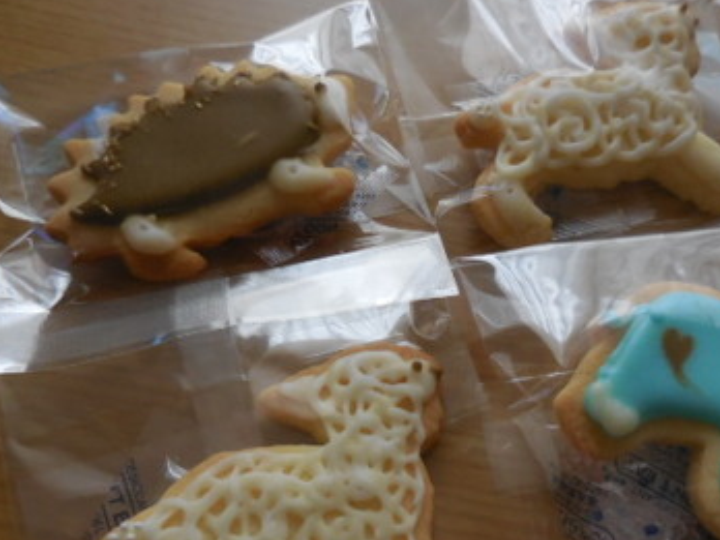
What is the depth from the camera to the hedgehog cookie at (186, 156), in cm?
18.7
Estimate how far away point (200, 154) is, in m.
0.181
